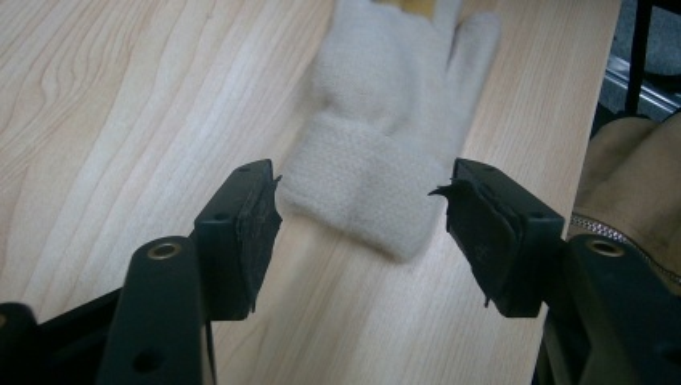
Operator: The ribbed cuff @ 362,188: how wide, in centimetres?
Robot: 5.0 cm
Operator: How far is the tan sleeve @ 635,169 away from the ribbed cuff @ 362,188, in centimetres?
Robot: 19.0 cm
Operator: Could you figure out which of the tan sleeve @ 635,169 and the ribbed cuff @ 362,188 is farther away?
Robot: the tan sleeve
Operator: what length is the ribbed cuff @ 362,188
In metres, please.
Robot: 0.076 m
